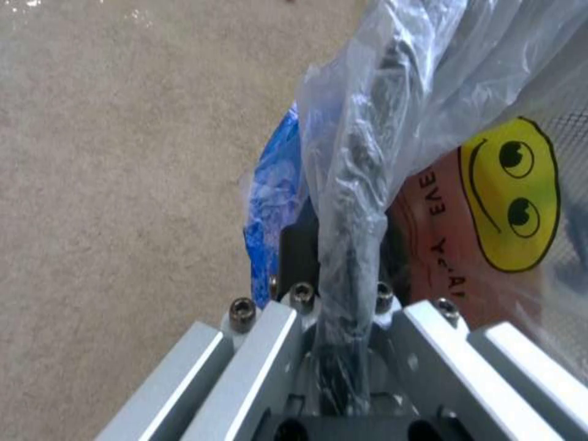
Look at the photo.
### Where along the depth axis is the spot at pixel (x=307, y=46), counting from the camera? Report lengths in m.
0.733

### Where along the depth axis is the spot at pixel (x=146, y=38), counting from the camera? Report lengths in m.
0.556

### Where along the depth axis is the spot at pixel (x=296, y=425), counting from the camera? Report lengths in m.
0.063

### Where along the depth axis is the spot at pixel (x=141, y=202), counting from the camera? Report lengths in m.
0.421

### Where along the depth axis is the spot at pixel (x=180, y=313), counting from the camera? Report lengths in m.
0.378

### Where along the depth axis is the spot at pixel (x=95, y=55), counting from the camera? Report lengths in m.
0.499

